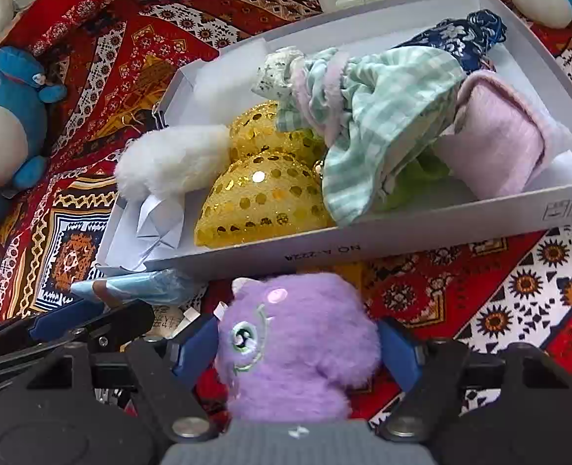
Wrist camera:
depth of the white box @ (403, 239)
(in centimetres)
I'd say 16.1cm.

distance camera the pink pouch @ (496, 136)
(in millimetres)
That's 137mm.

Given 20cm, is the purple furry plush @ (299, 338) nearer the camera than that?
yes

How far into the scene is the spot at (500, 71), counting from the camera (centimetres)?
Around 20.8cm.

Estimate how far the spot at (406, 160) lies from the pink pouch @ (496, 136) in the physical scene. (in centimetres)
Roughly 4.8cm in a straight line.

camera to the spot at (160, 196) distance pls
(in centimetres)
The depth is 21.7cm.

